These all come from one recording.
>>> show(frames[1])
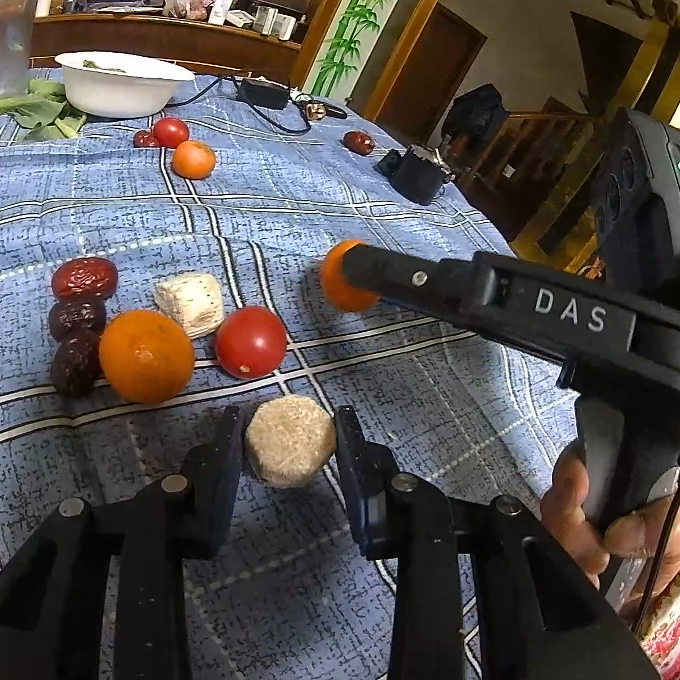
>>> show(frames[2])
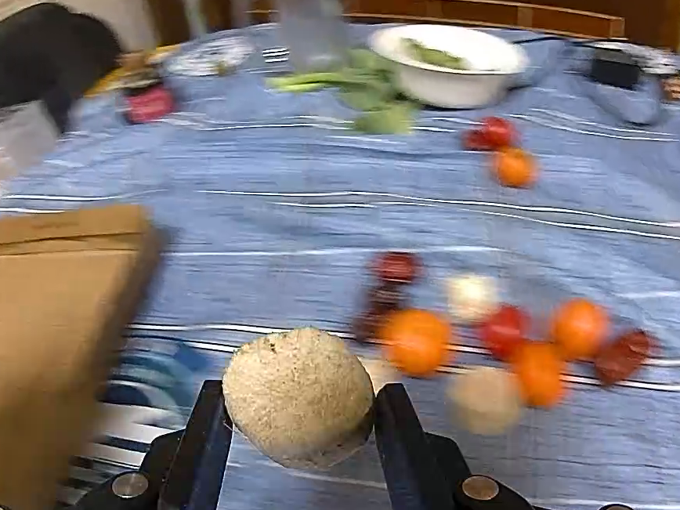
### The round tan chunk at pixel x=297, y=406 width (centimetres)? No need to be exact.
3 cm.

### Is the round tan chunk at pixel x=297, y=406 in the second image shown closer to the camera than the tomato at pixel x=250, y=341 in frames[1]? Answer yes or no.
Yes.

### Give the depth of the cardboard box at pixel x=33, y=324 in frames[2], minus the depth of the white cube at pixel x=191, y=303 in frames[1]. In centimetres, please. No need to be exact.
18 cm.

